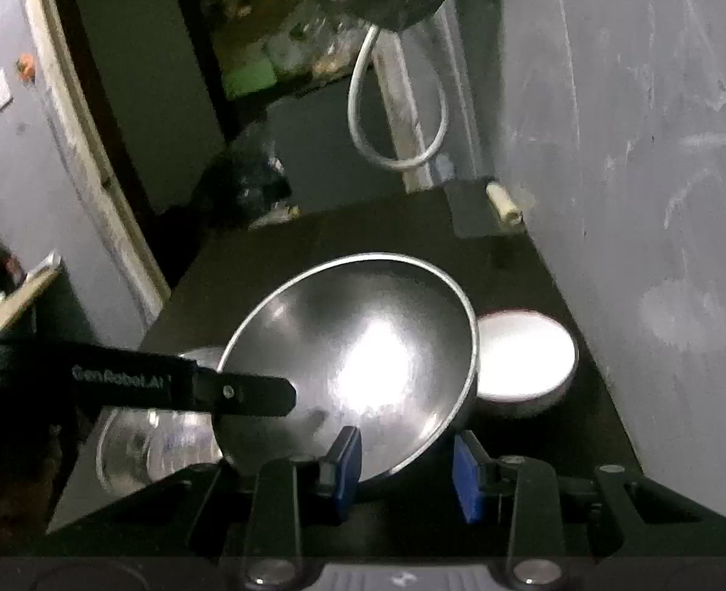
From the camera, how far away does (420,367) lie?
191mm

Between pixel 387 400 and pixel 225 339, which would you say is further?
pixel 225 339

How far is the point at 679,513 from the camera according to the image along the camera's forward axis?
0.196 feet

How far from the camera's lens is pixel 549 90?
288mm

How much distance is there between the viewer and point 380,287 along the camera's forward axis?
0.717 ft

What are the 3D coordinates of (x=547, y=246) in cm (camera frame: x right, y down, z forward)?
(17.5, -4.9, 40.8)

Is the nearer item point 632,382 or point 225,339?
point 632,382

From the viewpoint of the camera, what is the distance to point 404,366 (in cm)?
19.7

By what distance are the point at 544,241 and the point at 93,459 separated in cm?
49.2

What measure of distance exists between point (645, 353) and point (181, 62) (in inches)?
84.41

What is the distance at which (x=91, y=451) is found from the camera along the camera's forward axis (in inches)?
14.79

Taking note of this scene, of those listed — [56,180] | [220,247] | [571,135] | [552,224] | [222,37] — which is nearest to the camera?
[571,135]

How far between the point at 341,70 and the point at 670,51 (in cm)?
134.9

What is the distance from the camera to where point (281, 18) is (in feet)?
5.880

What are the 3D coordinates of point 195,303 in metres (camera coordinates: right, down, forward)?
(-0.219, 0.007, 0.567)

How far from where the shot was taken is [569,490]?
77 millimetres

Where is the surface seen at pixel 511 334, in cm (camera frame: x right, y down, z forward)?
(10.5, 2.7, 30.8)

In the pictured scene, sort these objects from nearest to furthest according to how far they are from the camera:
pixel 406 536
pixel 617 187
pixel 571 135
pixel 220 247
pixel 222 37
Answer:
pixel 617 187, pixel 406 536, pixel 571 135, pixel 220 247, pixel 222 37

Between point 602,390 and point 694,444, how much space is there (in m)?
0.123

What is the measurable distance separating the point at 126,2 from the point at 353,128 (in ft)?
4.884

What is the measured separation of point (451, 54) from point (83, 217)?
92.7cm

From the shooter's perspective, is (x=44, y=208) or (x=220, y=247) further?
(x=44, y=208)

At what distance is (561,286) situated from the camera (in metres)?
0.383
